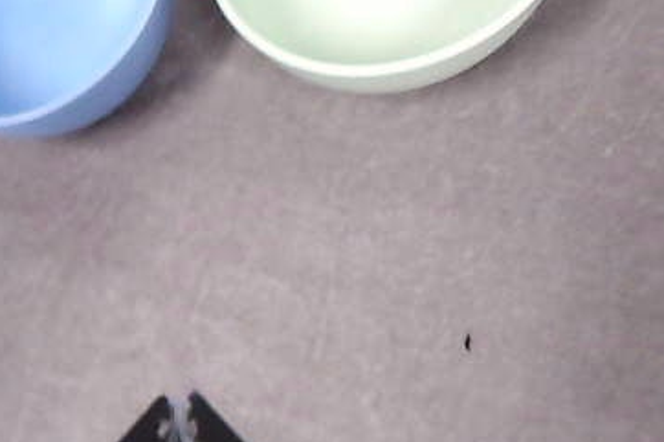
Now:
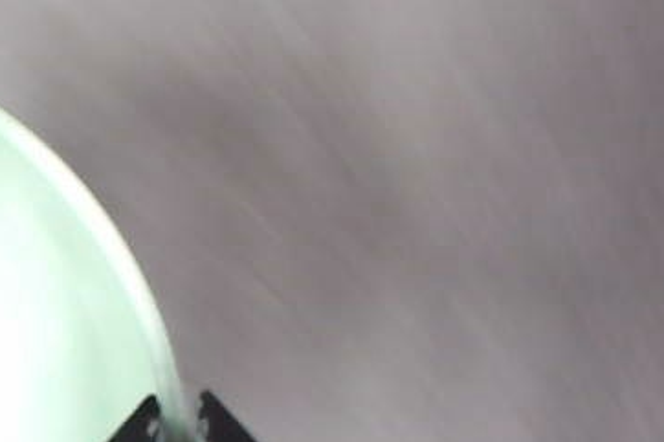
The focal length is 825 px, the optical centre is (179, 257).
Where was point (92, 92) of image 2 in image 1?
out of view
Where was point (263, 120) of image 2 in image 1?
out of view
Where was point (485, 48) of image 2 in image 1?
out of view
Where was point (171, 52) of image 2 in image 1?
out of view
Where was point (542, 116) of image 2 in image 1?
out of view
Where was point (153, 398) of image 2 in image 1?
on the gripper
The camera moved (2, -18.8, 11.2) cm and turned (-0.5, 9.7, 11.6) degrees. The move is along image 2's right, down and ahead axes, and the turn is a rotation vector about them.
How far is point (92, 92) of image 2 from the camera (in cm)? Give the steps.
Match in image 1: out of view, so can't triangulate
Estimated depth ~ 27.7 cm
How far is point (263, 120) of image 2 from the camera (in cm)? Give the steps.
Match in image 1: out of view, so can't triangulate
Estimated depth ~ 26.3 cm
